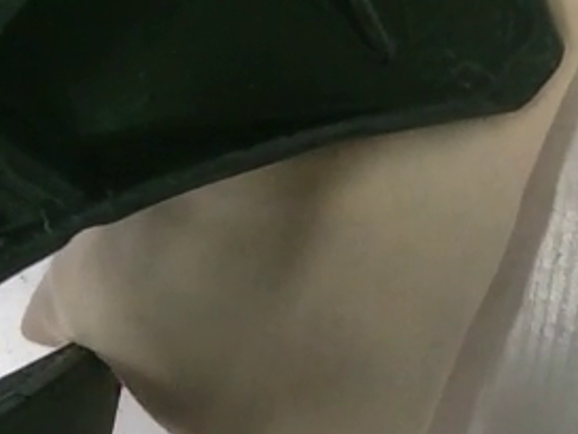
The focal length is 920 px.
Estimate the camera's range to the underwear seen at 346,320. 0.130 m
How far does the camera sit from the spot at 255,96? 0.104 m
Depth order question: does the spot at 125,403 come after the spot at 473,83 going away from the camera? yes
